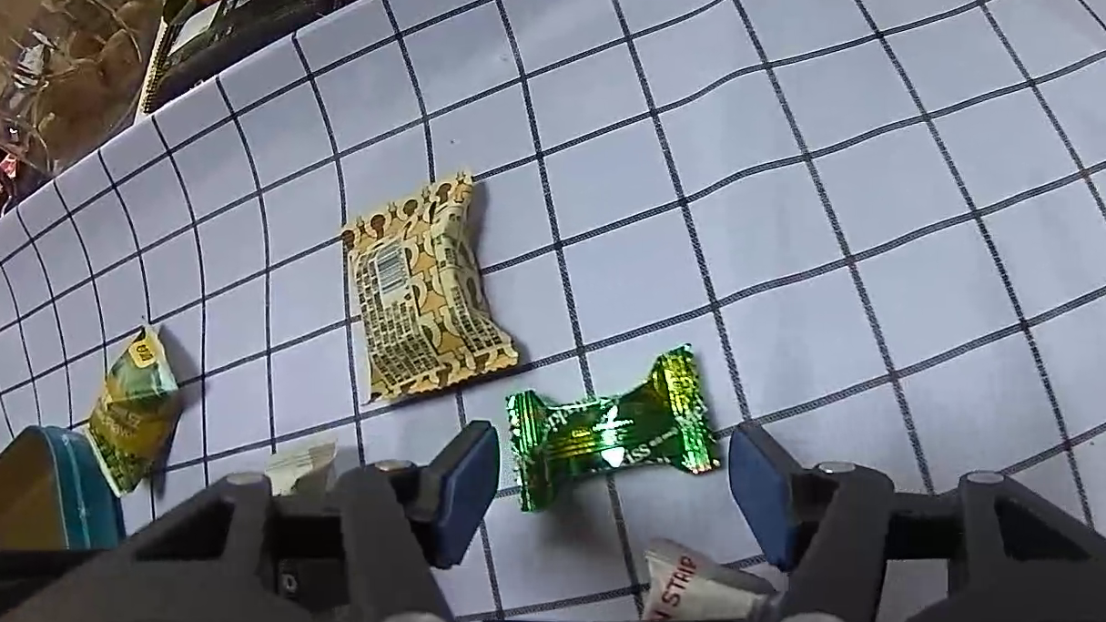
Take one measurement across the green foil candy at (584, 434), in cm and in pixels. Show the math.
Real size ≈ 5.4 cm
Edge pixels: (513, 451), (705, 406)
Apparent size = sqrt((705 - 513)^2 + (451 - 406)^2) = 197 px
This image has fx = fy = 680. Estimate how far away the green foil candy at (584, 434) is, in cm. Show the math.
Depth = focal length * real size / apparent size = 680 * 5.4 / 197 = 18.6 cm
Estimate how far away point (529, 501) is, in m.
0.179
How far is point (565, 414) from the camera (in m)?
0.178
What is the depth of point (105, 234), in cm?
26.5
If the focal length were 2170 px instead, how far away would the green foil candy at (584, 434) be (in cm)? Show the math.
Depth = focal length * real size / apparent size = 2170 * 5.4 / 197 = 59.5 cm
